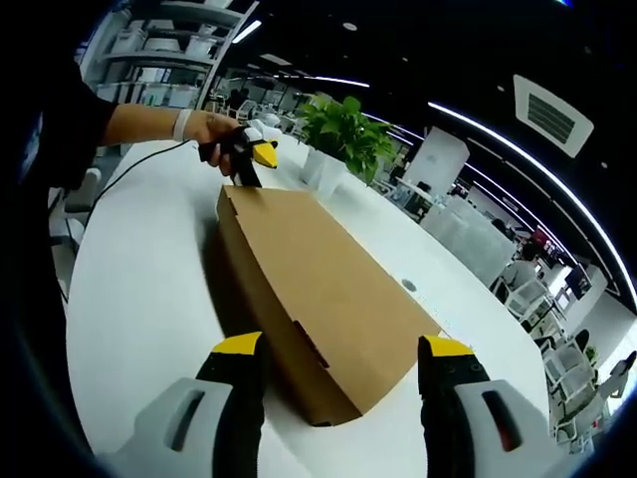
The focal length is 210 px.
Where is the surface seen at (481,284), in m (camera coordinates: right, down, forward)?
(0.667, 0.188, 0.766)

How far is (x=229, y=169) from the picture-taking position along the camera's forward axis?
329 millimetres

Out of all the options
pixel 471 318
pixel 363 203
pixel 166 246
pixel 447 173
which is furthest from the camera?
pixel 447 173

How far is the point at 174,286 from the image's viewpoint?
19.8 cm

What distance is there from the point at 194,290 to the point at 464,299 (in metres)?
0.68

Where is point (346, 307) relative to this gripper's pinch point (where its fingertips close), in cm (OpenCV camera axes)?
(0.1, 0.2, 5.3)

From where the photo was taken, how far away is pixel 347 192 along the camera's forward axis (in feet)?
2.77

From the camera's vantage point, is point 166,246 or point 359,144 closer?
point 166,246

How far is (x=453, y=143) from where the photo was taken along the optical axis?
4527mm

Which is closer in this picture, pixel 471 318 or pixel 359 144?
pixel 471 318

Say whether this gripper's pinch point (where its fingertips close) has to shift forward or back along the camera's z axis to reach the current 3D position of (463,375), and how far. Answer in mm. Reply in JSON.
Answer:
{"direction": "back", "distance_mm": 69}

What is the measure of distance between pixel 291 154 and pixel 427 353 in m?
1.07

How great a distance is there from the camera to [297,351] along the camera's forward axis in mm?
138

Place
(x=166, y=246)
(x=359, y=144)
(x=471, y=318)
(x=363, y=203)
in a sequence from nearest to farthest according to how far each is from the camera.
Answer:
(x=166, y=246) < (x=471, y=318) < (x=359, y=144) < (x=363, y=203)

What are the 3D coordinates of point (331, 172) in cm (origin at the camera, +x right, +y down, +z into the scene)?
(-0.5, -22.7, 65.9)

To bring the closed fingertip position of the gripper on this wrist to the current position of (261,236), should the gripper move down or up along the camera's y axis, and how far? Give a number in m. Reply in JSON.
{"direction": "up", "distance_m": 0.062}

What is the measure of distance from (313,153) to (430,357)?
67.7 centimetres

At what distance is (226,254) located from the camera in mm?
246

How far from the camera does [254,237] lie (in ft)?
0.66

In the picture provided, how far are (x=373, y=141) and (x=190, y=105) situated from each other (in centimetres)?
206.6

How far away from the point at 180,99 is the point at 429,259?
241.8cm

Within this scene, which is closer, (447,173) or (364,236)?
(364,236)

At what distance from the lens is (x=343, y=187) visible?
2.909 ft

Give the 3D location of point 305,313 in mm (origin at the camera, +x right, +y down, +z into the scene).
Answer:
(-22, 54, 154)

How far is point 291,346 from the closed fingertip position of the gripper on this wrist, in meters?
0.05

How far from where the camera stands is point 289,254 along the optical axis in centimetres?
20.4

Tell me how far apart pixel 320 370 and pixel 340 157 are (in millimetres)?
616
